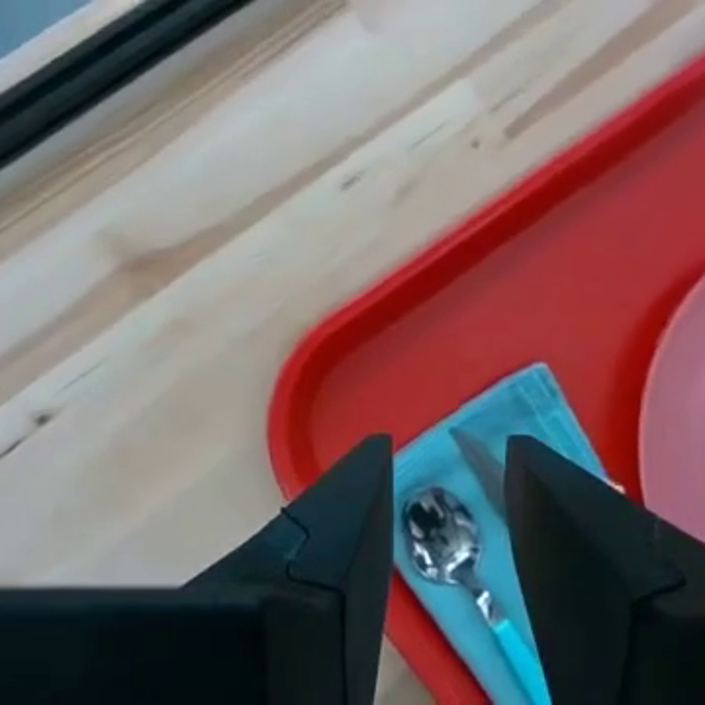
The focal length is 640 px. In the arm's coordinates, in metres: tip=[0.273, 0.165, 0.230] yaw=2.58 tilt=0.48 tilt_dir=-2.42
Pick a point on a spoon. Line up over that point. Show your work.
Spoon: pixel (443, 539)
Spot straight below the gripper: (359, 443)
Offset right in the picture ≈ 0.041 m
Offset up in the picture ≈ -0.049 m
Picture right, in the arm's axes = (cos(yaw), sin(yaw)) = (cos(2.58), sin(2.58)) = (-0.846, 0.533)
Picture up, in the arm's axes = (-sin(yaw), cos(yaw)) = (-0.533, -0.846)
Move = offset right × picture right + offset up × picture up = 0.041 × (-0.846, 0.533) + (-0.049) × (-0.533, -0.846) = (-0.009, 0.063) m
Goal = tip + move = (0.273, 0.165) + (-0.009, 0.063) = (0.264, 0.228) m
Length of the move = √((-0.009)² + 0.063²) = 0.064 m
Lined up already (within 0.02 m)? 0.064 ≥ 0.02, so no
